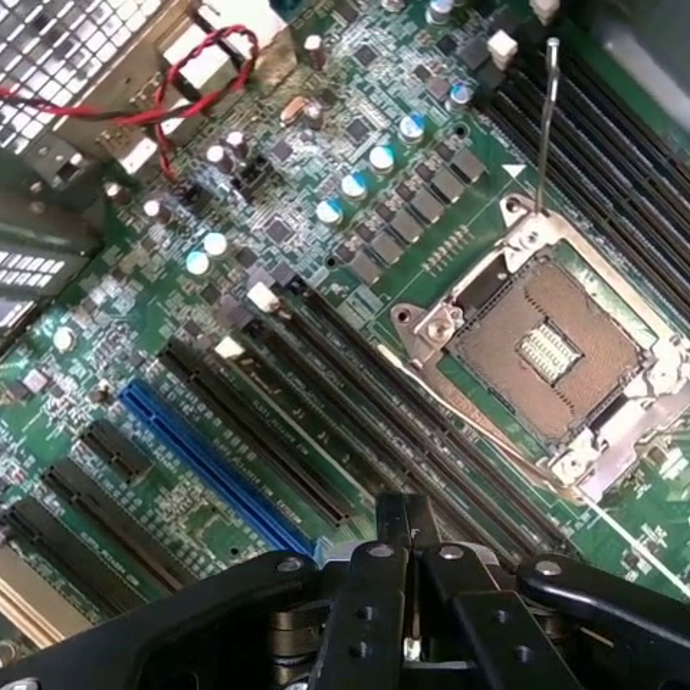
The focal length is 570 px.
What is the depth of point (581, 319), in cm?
20.6
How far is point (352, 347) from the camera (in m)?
0.20
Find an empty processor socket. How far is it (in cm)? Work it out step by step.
Pixel: (548, 354)
Opposite edges: (493, 297), (606, 406)
Size in the image = sqrt((606 - 493)^2 + (406 - 297)^2) = 157 px
Real size: about 5.8 cm
Distance = focal length * real size / size in the image = 570 * 5.8 / 157 = 21.1 cm
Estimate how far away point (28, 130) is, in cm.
16.1
